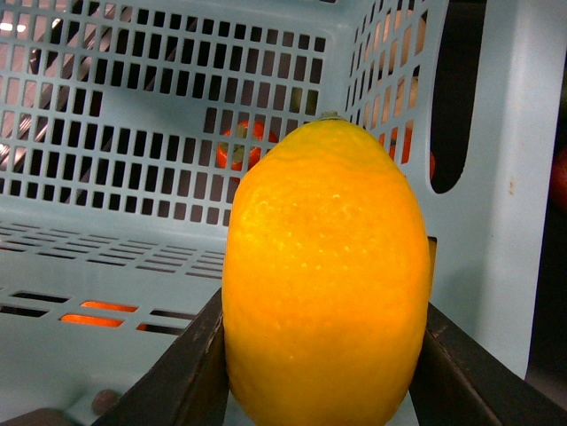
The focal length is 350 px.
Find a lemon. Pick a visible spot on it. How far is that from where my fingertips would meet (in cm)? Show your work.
Where the fingertips would meet: at (311, 296), depth ≈ 10.0 cm
Lemon: at (323, 276), depth ≈ 6.6 cm
Ahead = object depth - fingertip depth = 6.6 - 10.0 = -3.4 cm
Right of the fingertips ≈ 0.0 cm
Down from the fingertips ≈ -1.1 cm
Straight-line distance = sqrt(ahead^2 + right^2 + down^2) = sqrt((-3.4)^2 + 0.0^2 + (-1.1)^2) = 3.6 cm
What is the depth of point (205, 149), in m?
0.307
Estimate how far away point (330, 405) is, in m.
0.068
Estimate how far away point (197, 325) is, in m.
0.074
